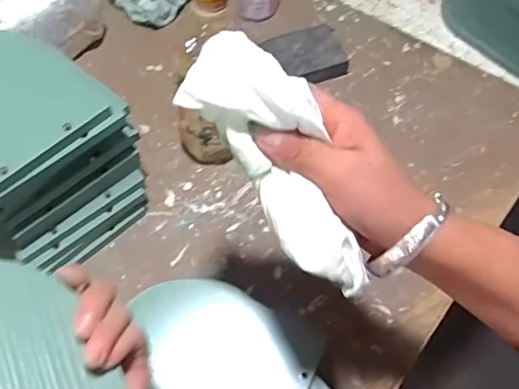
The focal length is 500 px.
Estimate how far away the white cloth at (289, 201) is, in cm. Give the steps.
Edge pixels: (199, 52), (369, 278)
True size ≈ 16.1 cm
Apparent size = sqrt((369 - 199)^2 + (278 - 52)^2) = 283 px
Depth = focal length * true size / apparent size = 500 * 16.1 / 283 = 28.4 cm
